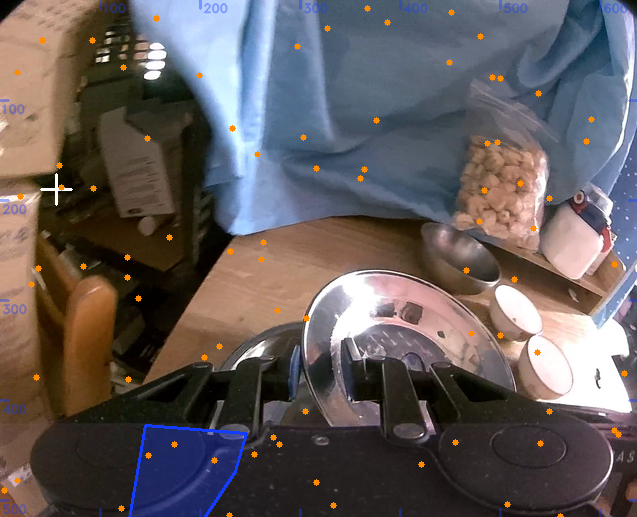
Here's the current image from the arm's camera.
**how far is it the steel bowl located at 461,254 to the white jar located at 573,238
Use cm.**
about 21 centimeters

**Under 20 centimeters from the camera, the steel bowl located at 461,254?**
no

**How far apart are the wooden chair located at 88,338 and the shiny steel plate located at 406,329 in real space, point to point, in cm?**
about 25 centimeters

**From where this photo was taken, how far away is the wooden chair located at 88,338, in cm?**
about 19 centimeters

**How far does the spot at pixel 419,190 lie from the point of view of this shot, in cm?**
about 42 centimeters

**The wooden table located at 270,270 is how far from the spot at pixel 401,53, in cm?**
about 30 centimeters

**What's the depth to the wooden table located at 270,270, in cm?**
about 32 centimeters

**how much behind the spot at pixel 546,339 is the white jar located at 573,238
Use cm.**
about 6 centimeters

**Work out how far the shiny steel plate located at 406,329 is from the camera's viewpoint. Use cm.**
about 19 centimeters

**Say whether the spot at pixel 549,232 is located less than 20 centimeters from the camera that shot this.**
no

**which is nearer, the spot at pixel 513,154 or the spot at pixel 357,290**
the spot at pixel 357,290

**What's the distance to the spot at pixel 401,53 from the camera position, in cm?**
about 27 centimeters

